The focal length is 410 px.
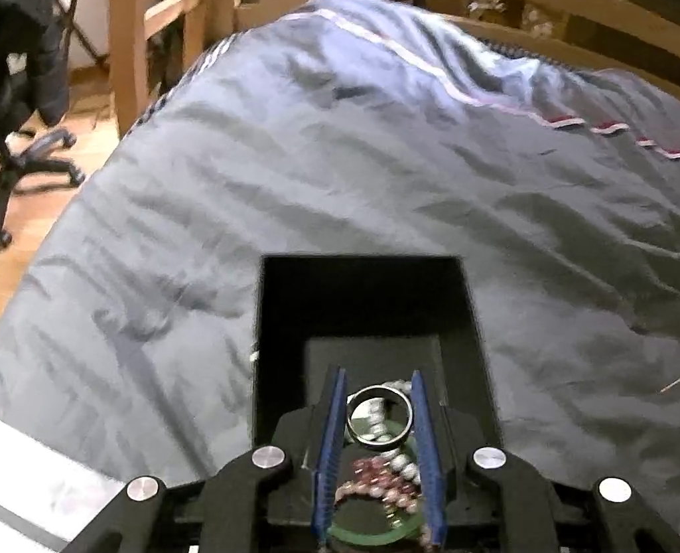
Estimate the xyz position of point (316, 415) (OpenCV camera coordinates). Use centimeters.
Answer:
(-0.6, 3.4, 9.6)

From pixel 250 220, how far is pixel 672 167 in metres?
0.533

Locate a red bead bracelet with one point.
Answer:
(379, 484)

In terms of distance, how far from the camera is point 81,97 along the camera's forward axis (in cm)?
170.2

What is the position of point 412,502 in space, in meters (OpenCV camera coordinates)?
(0.038, 0.124, 0.198)

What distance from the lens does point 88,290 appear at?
228 mm

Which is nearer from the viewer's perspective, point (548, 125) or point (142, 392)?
point (142, 392)

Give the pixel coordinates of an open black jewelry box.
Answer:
[279,348]

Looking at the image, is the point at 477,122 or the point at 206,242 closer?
the point at 206,242

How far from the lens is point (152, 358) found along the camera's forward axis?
0.233m

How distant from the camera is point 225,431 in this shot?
22.2 cm

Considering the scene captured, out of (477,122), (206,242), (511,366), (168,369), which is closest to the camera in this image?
(168,369)

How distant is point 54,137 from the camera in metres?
1.273

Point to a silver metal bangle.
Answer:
(357, 427)

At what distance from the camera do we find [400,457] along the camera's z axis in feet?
0.653

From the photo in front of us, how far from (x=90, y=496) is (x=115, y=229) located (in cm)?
17.7

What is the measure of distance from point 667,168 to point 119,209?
2.013ft

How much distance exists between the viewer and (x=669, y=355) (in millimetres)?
261

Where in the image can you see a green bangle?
[379, 537]

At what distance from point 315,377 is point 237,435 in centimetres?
6.2

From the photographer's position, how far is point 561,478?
204mm
